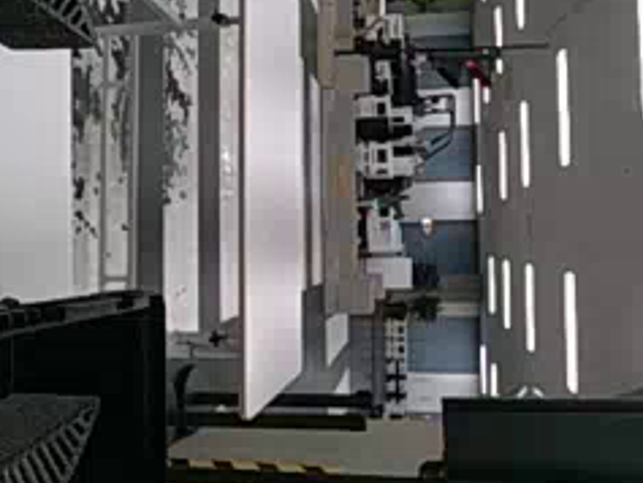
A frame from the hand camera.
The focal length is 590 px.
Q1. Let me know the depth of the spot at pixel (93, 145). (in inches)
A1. 79.4 inches from the camera.

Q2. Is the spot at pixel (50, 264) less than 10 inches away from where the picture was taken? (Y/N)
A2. N

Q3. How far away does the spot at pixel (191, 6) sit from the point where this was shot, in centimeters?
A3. The spot at pixel (191, 6) sits about 288.1 centimeters away.

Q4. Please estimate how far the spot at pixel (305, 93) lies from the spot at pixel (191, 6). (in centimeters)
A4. About 288.6 centimeters, straight-line.

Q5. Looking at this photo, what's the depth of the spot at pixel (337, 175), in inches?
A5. That's 279.1 inches.

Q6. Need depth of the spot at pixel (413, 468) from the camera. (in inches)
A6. Maybe 99.5 inches.

